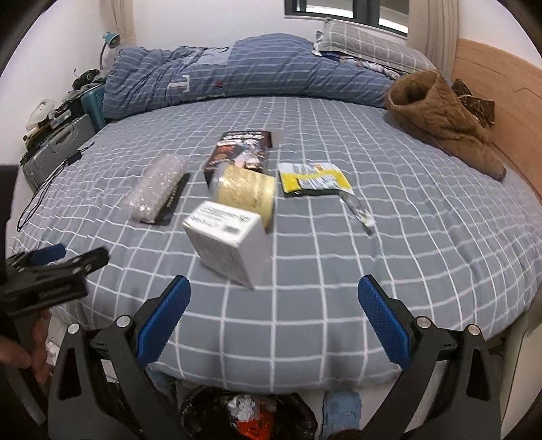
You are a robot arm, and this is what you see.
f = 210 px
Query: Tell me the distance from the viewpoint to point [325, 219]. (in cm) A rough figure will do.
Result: Maybe 28 cm.
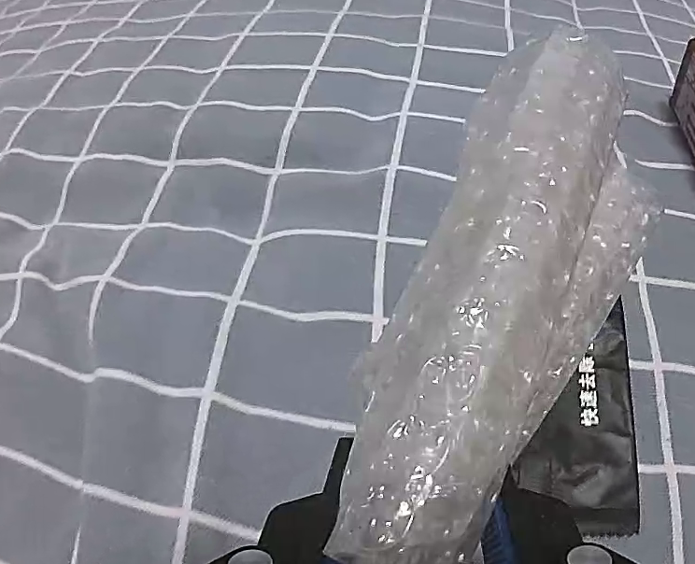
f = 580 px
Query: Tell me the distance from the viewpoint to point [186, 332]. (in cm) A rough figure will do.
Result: Maybe 18 cm.
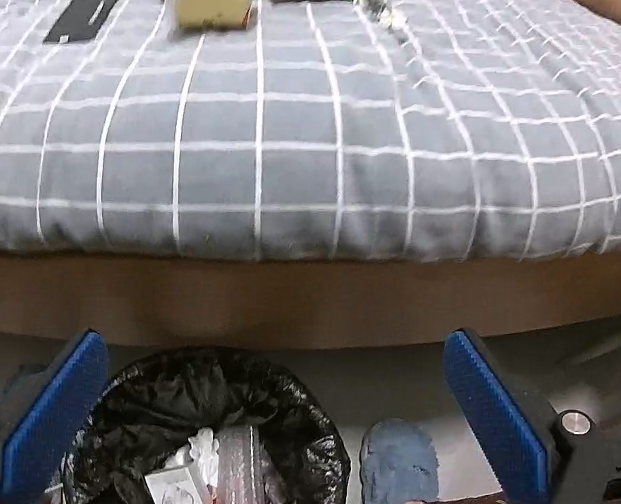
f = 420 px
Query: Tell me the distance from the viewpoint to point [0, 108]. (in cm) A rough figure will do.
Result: Maybe 24 cm.
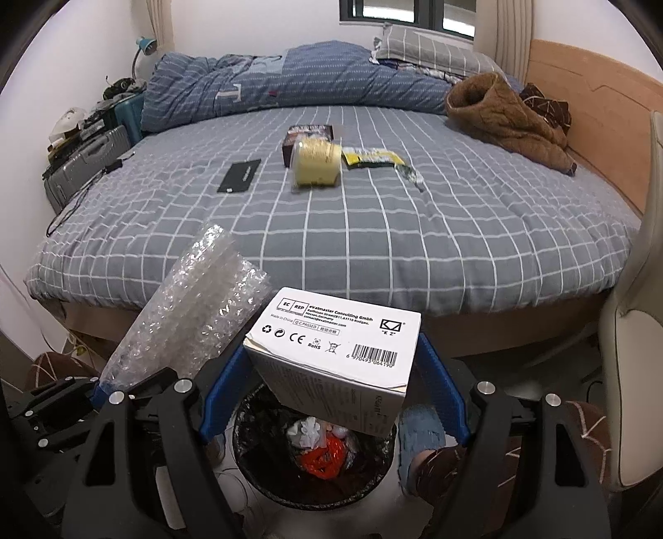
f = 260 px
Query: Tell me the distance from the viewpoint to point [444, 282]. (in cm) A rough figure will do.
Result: Maybe 29 cm.
